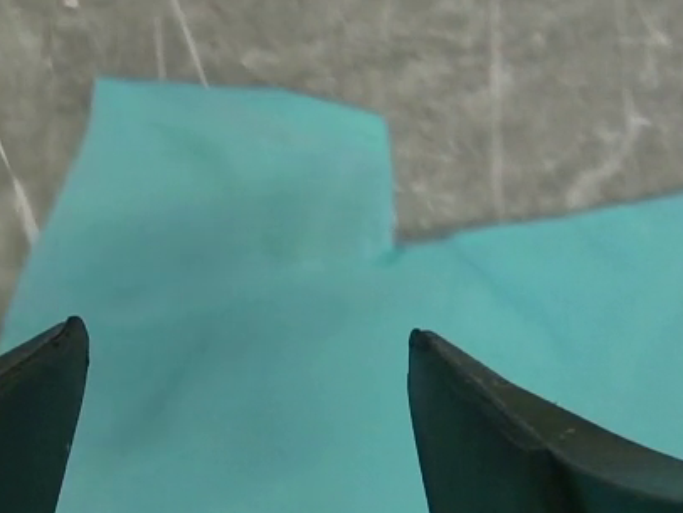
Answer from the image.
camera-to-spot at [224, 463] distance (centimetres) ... 29.6
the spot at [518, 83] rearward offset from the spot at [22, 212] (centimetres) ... 14.8
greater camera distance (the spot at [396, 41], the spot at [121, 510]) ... spot at [396, 41]
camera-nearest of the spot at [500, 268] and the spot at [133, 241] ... spot at [133, 241]
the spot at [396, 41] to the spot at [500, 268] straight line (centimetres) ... 14.0
